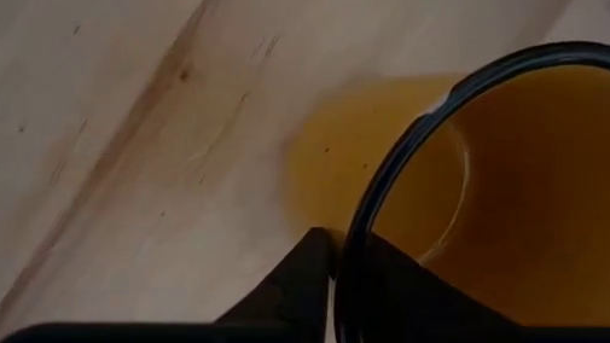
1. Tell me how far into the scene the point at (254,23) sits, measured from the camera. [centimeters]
17.1
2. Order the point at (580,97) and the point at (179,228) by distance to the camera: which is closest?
point at (580,97)
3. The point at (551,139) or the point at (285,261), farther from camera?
point at (551,139)
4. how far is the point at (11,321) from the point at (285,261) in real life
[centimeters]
15.4
